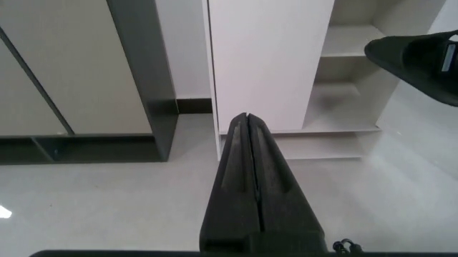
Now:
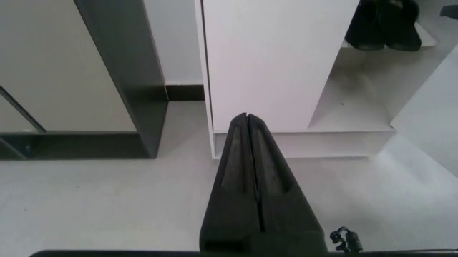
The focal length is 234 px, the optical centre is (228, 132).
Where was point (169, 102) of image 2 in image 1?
[179, 115]
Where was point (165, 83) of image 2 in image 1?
[176, 97]
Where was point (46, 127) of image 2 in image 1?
[75, 130]
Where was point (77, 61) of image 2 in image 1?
[109, 69]
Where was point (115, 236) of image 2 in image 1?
[129, 228]
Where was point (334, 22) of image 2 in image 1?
[313, 33]
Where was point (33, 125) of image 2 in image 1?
[65, 128]
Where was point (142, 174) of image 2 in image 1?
[154, 175]
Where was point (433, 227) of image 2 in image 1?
[425, 218]
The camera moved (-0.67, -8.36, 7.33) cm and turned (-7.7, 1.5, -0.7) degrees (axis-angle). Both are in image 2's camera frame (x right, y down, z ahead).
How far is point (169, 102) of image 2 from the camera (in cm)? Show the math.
In image 1: (179, 115)
Lens distortion: small
Without the rotation = (179, 115) rotated by (7.7, -1.5, 0.7) degrees = (172, 82)
Disparity in y = 82 - 102 = -20 px
Pixels from centre = 82 - 132 = -50 px
Depth = (focal length · move down - pixels from centre · move ahead) / disparity = (234 · (-8.36) - (-50) · 7.33) / (-20) = (-1956.24 - (-366.5)) / (-20) = -1589.74 / (-20) = 79.5 cm
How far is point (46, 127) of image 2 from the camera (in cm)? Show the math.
In image 1: (75, 130)
Lens distortion: small
Without the rotation = (75, 130) rotated by (7.7, -1.5, 0.7) degrees = (65, 96)
Disparity in y = 96 - 127 = -31 px
Pixels from centre = 96 - 132 = -36 px
Depth = (focal length · move down - pixels from centre · move ahead) / disparity = (234 · (-8.36) - (-36) · 7.33) / (-31) = (-1956.24 - (-263.88)) / (-31) = -1692.36 / (-31) = 54.6 cm
